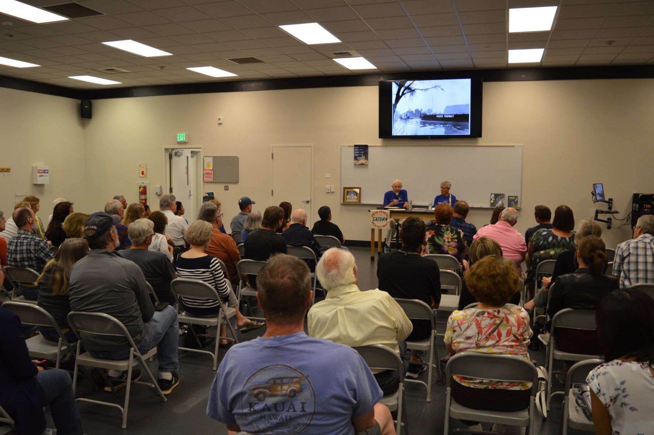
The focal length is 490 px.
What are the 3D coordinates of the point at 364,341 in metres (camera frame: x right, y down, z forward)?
(0.20, 0.66, 2.62)

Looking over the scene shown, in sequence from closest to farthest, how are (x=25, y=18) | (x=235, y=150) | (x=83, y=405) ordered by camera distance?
(x=83, y=405)
(x=25, y=18)
(x=235, y=150)

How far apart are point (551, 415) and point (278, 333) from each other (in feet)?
8.53

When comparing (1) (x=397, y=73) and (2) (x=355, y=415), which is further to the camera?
(1) (x=397, y=73)

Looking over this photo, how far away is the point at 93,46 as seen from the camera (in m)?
8.53

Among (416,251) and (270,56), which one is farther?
(270,56)

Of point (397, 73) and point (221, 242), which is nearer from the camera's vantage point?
point (221, 242)

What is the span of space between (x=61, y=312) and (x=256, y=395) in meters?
2.48

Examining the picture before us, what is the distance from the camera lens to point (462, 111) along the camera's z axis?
9.98m

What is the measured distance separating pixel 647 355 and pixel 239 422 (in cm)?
152

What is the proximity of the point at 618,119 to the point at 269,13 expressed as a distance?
686cm

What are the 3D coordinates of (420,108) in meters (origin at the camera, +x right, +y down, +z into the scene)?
(1.93, -2.26, 10.23)

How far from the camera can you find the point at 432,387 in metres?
3.89

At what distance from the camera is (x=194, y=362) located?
4427 mm

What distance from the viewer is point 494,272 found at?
267 cm

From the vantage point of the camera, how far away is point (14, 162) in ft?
38.9

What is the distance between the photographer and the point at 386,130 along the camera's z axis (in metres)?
10.5

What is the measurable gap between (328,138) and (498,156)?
3.66 metres

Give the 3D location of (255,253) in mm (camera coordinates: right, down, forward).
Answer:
(-769, 391, 5321)

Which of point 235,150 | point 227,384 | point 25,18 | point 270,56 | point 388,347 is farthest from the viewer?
point 235,150

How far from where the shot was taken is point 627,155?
9328 millimetres

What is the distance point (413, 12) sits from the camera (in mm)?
6453

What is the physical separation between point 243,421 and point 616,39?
8.21 m
